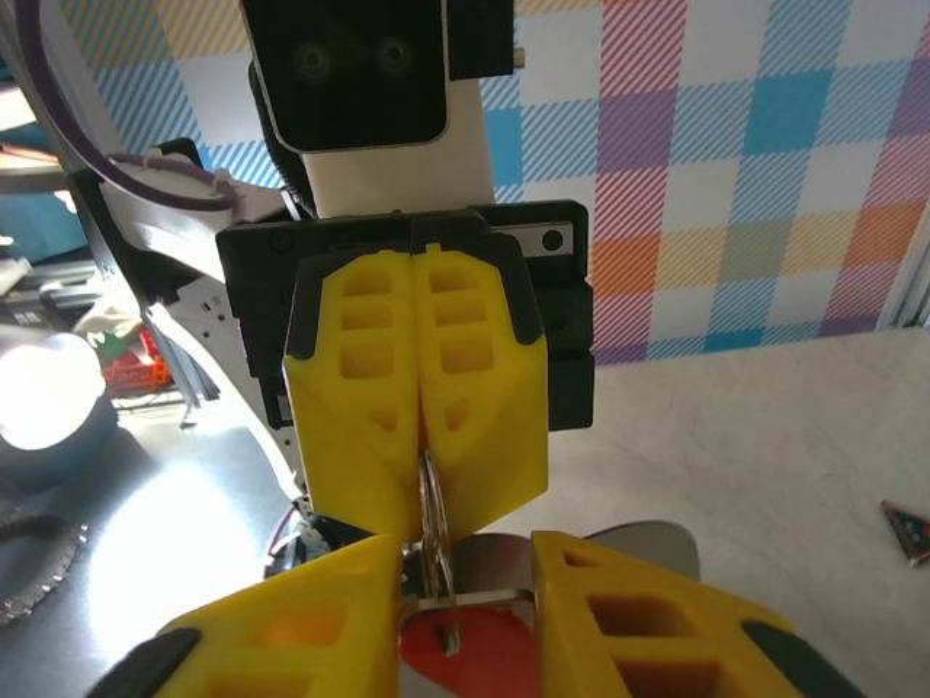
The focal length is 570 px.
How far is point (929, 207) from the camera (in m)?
0.74
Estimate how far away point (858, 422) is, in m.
0.66
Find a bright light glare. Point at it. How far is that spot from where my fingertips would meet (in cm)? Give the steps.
Where the fingertips would meet: at (467, 566), depth ≈ 9.3 cm
Bright light glare: at (53, 386), depth ≈ 61.2 cm
Ahead = object depth - fingertip depth = 61.2 - 9.3 = 51.9 cm
Right of the fingertips ≈ -44.0 cm
Down from the fingertips ≈ 0.3 cm
Straight-line distance = √(ahead² + right² + down²) = √(51.9² + (-44.0)² + 0.3²) = 68.0 cm
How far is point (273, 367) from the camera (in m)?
0.16
